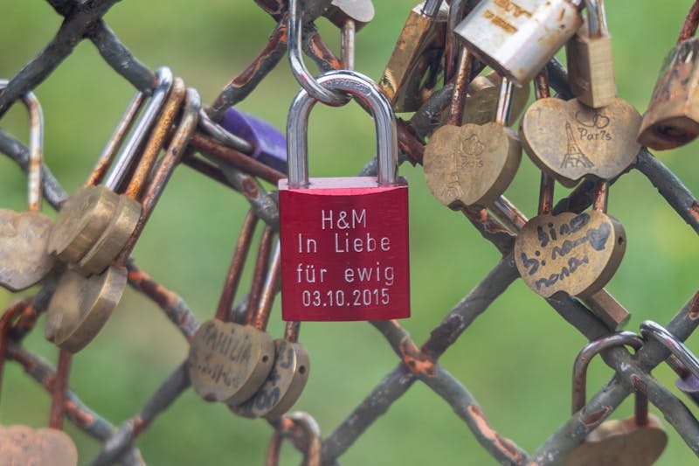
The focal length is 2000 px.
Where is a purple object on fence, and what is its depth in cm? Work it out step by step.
Location: (259, 137)
Edge pixels: (226, 110), (287, 165)
Apparent span = sqrt((287 - 226)^2 + (165 - 110)^2) = 82 px
Actual span ≈ 2.8 cm
Distance = focal length * actual span / apparent span = 2000 * 2.8 / 82 = 68.3 cm
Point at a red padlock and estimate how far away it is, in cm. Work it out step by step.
Location: (343, 224)
Edge pixels: (343, 70), (345, 320)
Apparent span = sqrt((345 - 343)^2 + (320 - 70)^2) = 250 px
Actual span ≈ 7.4 cm
Distance = focal length * actual span / apparent span = 2000 * 7.4 / 250 = 59.2 cm
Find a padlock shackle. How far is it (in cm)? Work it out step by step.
Location: (141, 128)
Edge pixels: (110, 189), (170, 70)
Apparent span = sqrt((170 - 110)^2 + (189 - 70)^2) = 133 px
Actual span ≈ 4.4 cm
Distance = focal length * actual span / apparent span = 2000 * 4.4 / 133 = 66.2 cm
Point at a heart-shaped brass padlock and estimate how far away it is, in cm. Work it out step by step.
Location: (580, 138)
Edge pixels: (520, 135), (640, 145)
Apparent span = sqrt((640 - 520)^2 + (145 - 135)^2) = 120 px
Actual span ≈ 3.4 cm
Distance = focal length * actual span / apparent span = 2000 * 3.4 / 120 = 56.7 cm
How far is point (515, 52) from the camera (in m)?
0.559
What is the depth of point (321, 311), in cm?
59.5
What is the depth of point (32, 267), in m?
0.650
